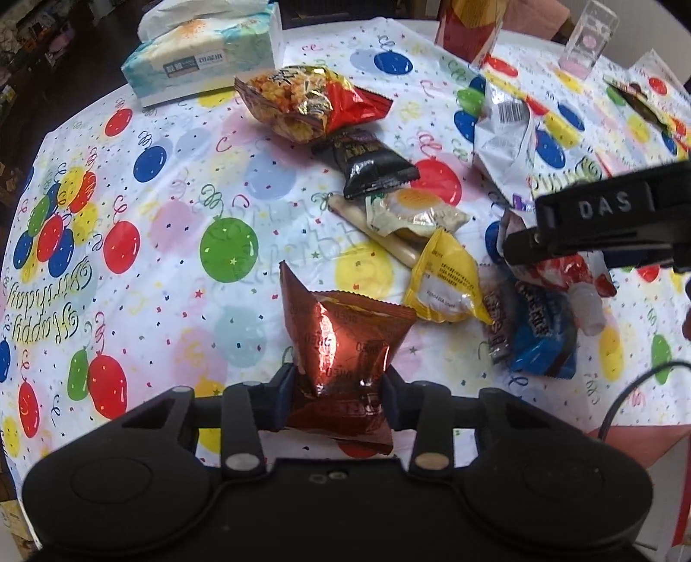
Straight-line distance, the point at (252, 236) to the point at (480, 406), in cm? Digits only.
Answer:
19.0
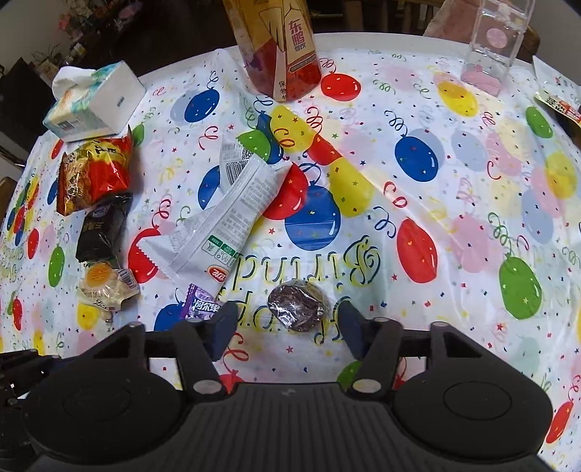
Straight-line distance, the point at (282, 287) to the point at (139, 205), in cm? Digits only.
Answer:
17.9
